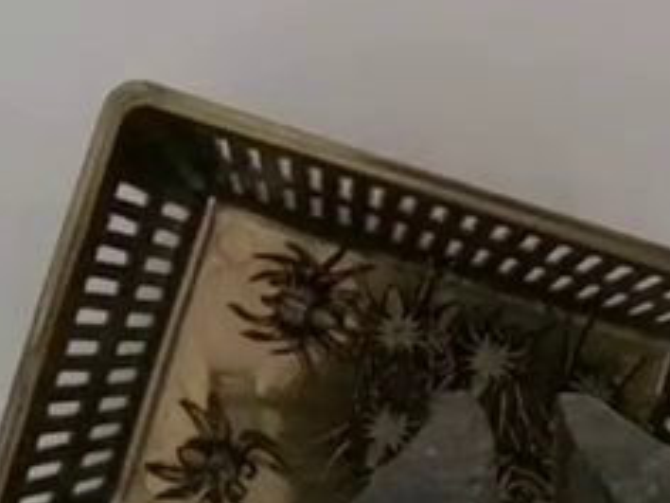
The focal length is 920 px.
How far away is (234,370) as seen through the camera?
9.32 inches

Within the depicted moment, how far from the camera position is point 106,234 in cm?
19.7

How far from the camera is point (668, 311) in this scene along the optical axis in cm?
21.1

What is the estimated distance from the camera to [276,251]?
0.238m

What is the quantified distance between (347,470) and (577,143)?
0.104 meters

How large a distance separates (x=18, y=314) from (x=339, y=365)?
83 mm

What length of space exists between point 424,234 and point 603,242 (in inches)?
1.80

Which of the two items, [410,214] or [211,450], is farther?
[211,450]

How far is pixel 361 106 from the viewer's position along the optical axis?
241 millimetres

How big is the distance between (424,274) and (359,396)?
3.5cm

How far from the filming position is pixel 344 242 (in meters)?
0.236

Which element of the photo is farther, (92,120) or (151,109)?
(92,120)

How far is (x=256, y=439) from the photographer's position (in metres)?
0.235

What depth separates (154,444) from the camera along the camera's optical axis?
0.236 meters

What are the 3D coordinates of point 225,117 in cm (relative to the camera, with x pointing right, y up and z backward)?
(-2.1, 2.7, -18.8)

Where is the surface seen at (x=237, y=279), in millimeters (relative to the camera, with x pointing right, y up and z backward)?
(-25, -7, -238)

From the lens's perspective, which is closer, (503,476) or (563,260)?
(563,260)

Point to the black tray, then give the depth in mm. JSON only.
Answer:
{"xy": [393, 370], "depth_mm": 235}
